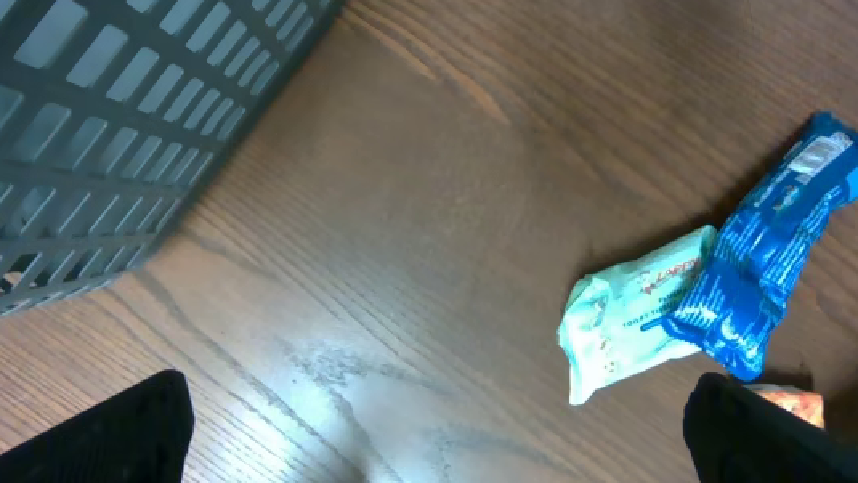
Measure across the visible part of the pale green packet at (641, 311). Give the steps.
Physical size ≈ 6.5 cm
Opposite edges: (620, 264), (663, 361)
Size in pixels = √((663 − 620)² + (361 − 264)²) = 106 px
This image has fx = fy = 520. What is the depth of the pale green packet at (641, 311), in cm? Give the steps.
Distance from the camera = focal length × physical size / size in pixels = 520 × 6.5 / 106 = 31.9 cm
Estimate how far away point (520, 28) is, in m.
0.38
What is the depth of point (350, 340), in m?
0.37
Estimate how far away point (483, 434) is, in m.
0.36
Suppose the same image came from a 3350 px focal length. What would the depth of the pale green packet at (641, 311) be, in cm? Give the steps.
Distance from the camera = focal length × physical size / size in pixels = 3350 × 6.5 / 106 = 205.4 cm
